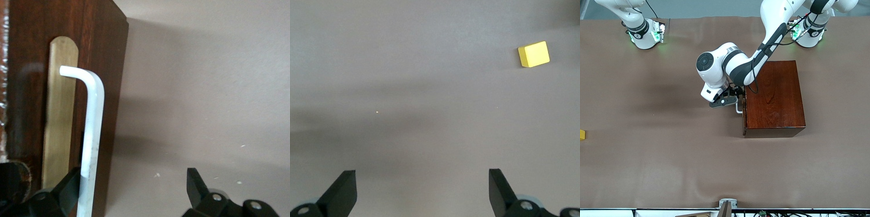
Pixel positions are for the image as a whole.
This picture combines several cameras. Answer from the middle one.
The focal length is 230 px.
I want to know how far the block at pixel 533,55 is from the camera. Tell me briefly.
Estimated at 51.5 centimetres.
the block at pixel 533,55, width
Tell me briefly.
My estimate is 6.4 centimetres.
